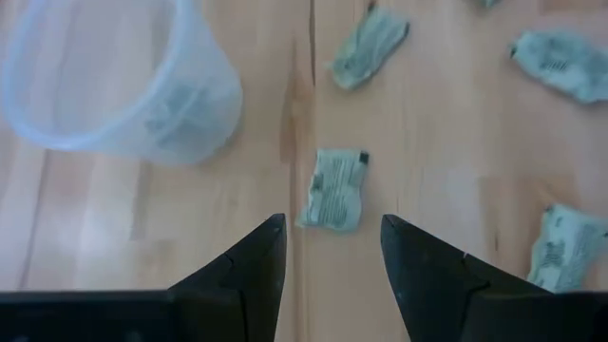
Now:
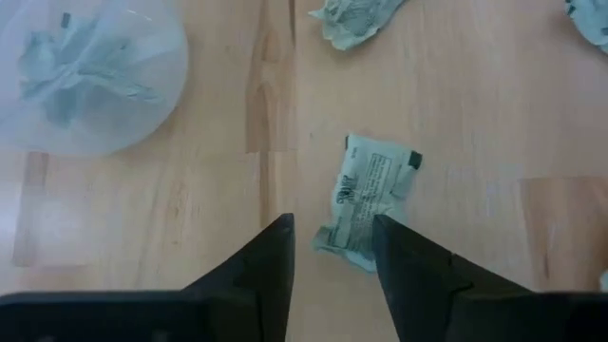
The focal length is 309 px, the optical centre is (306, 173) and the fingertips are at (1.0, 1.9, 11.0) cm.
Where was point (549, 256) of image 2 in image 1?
[499, 234]
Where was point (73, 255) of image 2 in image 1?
[168, 233]
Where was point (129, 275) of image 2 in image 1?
[203, 250]
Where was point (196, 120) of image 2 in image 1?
[247, 141]
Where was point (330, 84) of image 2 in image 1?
[338, 113]
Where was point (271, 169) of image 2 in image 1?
[297, 174]
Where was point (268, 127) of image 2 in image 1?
[295, 146]
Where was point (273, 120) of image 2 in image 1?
[299, 140]
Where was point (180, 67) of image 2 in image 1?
[236, 103]
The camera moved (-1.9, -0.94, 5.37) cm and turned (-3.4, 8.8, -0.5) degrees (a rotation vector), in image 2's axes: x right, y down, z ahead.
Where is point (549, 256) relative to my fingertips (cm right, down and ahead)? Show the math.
Same point in image 1: (499, 234)
Lens distortion: small
Corrected for the turn = (499, 234) rotated by (3.4, -8.8, 0.5) degrees = (437, 213)
Disparity in x = 437 - 549 = -112 px
Pixels from centre = 437 - 306 = 131 px
Depth = (focal length × move right - pixels from centre × move ahead) / disparity = (309 × (-1.9) - 131 × 5.37) / (-112) = (-587.1 - 703.47) / (-112) = -1290.57 / (-112) = 11.5 cm
Right of the camera ≈ 9.2 cm
Down from the camera ≈ 3.1 cm
Offset = (right, down, depth) - fingertips = (9.2, 3.1, 11.5) - (1.0, 1.9, 11.0) = (8.2, 1.2, 0.5) cm
Would the fingertips close on that exact spot? no
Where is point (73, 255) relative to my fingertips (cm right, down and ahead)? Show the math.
Same point in image 1: (168, 233)
Lens distortion: small
Corrected for the turn = (168, 233) rotated by (3.4, -8.8, 0.5) degrees = (108, 217)
Disparity in y = 217 - 255 = -38 px
Pixels from centre = 217 - 173 = 44 px
Depth = (focal length × move down - pixels from centre × move ahead) / disparity = (309 × (-0.94) - 44 × 5.37) / (-38) = (-290.46 - 236.28) / (-38) = -526.74 / (-38) = 13.9 cm
Right of the camera ≈ -10.7 cm
Down from the camera ≈ 3.7 cm
Offset = (right, down, depth) - fingertips = (-10.7, 3.7, 13.9) - (1.0, 1.9, 11.0) = (-11.7, 1.8, 2.9) cm
Would the fingertips close on that exact spot? no
